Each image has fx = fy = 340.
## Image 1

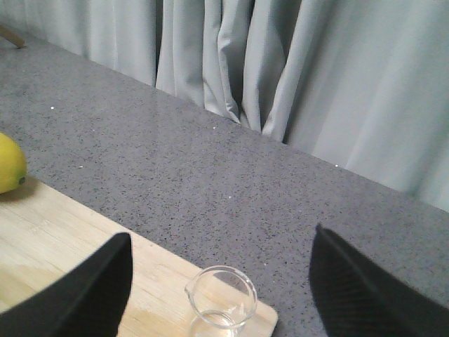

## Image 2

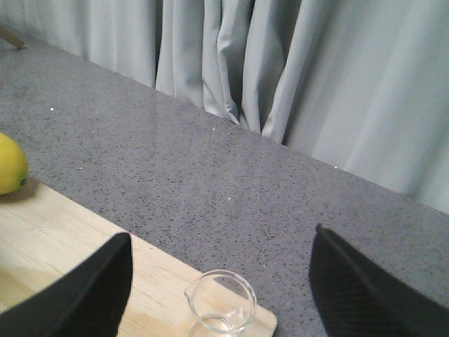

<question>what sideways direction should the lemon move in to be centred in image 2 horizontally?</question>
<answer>right</answer>
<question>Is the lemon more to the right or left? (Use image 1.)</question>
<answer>left</answer>
